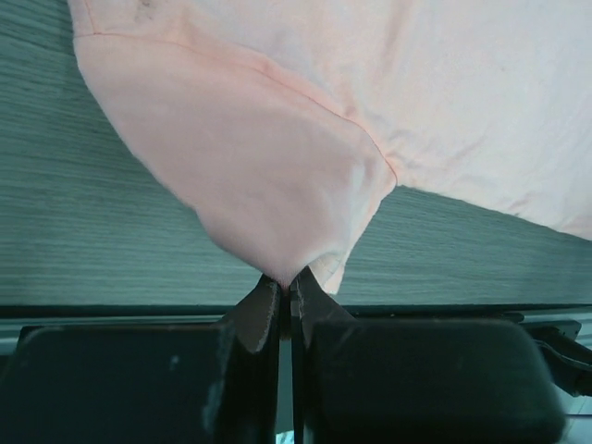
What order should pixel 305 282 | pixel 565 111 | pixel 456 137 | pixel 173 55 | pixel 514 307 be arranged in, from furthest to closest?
pixel 514 307 → pixel 565 111 → pixel 456 137 → pixel 173 55 → pixel 305 282

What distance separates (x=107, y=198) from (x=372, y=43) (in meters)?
0.183

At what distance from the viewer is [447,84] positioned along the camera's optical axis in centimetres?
26.6

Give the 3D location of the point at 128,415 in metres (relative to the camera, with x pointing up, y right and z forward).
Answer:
(-0.016, -0.014, 0.029)

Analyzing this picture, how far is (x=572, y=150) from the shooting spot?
36.8 cm

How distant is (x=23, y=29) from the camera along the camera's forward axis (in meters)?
0.153

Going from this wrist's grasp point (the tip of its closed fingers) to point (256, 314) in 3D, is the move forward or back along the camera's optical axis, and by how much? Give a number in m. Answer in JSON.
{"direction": "back", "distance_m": 0.059}

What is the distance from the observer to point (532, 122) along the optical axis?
0.324 meters

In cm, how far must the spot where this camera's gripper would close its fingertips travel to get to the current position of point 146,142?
9.8

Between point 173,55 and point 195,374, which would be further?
point 173,55

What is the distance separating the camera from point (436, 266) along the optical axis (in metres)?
0.336

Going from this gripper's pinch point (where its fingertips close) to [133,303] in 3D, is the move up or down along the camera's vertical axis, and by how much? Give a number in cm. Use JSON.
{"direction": "down", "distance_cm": 3.0}

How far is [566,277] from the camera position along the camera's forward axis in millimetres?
467

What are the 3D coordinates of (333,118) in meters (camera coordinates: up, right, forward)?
(0.068, 0.024, 0.235)

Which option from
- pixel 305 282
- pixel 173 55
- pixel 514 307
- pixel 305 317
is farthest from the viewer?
pixel 514 307

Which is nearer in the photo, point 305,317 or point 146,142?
point 305,317

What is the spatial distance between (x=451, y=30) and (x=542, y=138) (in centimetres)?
16.0

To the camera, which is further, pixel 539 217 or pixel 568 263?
pixel 568 263

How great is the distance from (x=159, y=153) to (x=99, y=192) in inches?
1.51

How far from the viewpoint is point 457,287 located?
0.362 meters

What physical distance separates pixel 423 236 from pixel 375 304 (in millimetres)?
72

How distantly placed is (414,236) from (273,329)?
0.818 ft

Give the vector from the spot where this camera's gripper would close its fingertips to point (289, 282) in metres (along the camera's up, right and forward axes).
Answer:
(-0.002, 0.001, -0.026)

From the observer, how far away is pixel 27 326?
0.638 ft

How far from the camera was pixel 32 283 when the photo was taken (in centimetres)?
18.8

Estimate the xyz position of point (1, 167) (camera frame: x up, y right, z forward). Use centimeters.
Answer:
(2.6, -13.6, 16.6)

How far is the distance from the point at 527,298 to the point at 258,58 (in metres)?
0.425
